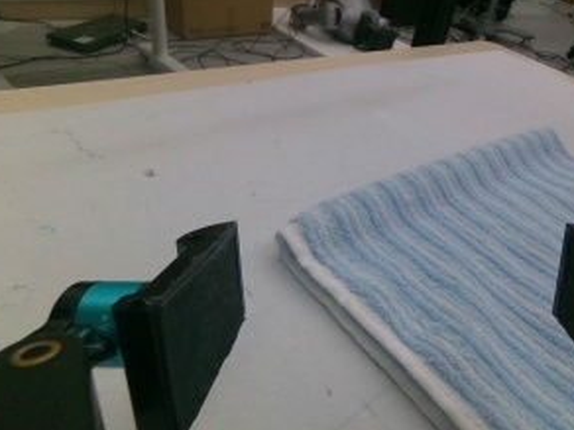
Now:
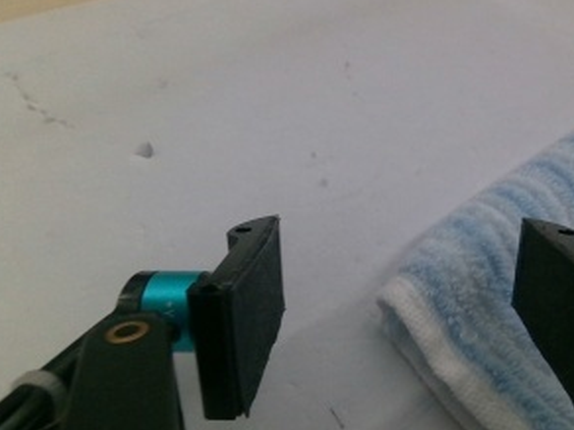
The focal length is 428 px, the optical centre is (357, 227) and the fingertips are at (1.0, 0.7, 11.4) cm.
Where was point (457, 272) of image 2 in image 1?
[317, 222]
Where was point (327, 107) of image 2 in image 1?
[261, 159]
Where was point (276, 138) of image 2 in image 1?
[228, 172]
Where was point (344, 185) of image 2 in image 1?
[267, 196]
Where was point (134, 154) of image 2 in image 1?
[141, 174]
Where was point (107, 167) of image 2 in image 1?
[125, 180]
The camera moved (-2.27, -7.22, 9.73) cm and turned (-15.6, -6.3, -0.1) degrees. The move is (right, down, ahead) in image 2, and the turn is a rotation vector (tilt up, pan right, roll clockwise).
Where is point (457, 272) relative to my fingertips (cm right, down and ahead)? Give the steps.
Match in image 1: (317, 222)
Lens distortion: small
Without the rotation = (317, 222) rotated by (15.6, 6.3, 0.1) degrees = (364, 102)
Shift in y = 102 - 272 = -170 px
Pixels from centre = 102 - 227 = -125 px
Depth = (focal length * move down - pixels from centre * move ahead) / shift = (428 * (-7.22) - (-125) * 9.73) / (-170) = (-3090.16 - (-1216.25)) / (-170) = -1873.91 / (-170) = 11.0 cm
Right of the camera = (x - centre x) * depth / focal length = (457 - 357) * 11.0 / 428 = 2.6 cm
Down from the camera = (y - centre y) * depth / focal length = (272 - 227) * 11.0 / 428 = 1.2 cm
From the fingertips = (right, down, depth) - fingertips = (2.6, 1.2, 11.0) - (1.0, 0.7, 11.4) = (1.6, 0.5, -0.4) cm
Between the fingers? yes
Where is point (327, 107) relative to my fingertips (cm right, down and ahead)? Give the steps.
Match in image 1: (261, 159)
Lens distortion: small
Without the rotation = (261, 159) rotated by (15.6, 6.3, 0.1) degrees = (304, 33)
Shift in y = 33 - 107 = -74 px
Pixels from centre = 33 - 227 = -194 px
Depth = (focal length * move down - pixels from centre * move ahead) / shift = (428 * (-7.22) - (-194) * 9.73) / (-74) = (-3090.16 - (-1887.62)) / (-74) = -1202.54 / (-74) = 16.3 cm
Right of the camera = (x - centre x) * depth / focal length = (327 - 357) * 16.3 / 428 = -1.1 cm
Down from the camera = (y - centre y) * depth / focal length = (107 - 227) * 16.3 / 428 = -4.6 cm
From the fingertips = (right, down, depth) - fingertips = (-1.1, -4.6, 16.3) - (1.0, 0.7, 11.4) = (-2.1, -5.3, 4.9) cm
Between the fingers? no
